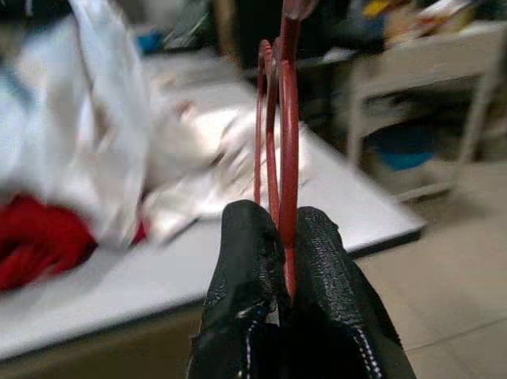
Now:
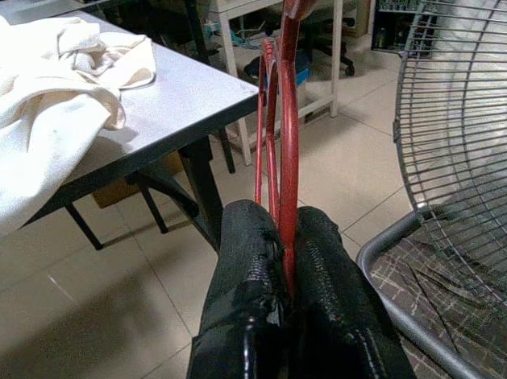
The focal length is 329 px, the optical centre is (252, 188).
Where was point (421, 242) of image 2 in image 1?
out of view
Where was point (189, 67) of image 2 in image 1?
[339, 171]
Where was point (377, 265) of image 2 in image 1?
out of view
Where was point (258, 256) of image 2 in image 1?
on the gripper
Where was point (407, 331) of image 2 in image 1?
out of view
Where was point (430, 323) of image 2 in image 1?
out of view
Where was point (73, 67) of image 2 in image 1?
[240, 156]
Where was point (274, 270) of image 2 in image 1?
on the gripper
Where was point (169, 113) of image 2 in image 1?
hidden
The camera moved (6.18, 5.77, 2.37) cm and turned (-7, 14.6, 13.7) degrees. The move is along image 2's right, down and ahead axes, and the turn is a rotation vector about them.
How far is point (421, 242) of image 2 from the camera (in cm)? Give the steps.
Same point in image 1: out of view, so can't triangulate
Depth by eye ≈ 49.8 cm
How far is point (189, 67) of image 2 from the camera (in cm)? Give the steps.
Same point in image 1: (339, 171)
Lens distortion: small
Corrected for the turn = (339, 171) rotated by (7, -14.6, -13.7) degrees = (243, 122)
Shift in y = 122 - 67 = 55 px
Pixels from centre = 122 - 188 = -66 px
Depth = (focal length · move down - pixels from centre · move ahead) / shift = (329 · 5.77 - (-66) · 2.37) / 55 = (1898.33 - (-156.42)) / 55 = 2054.75 / 55 = 37.4 cm
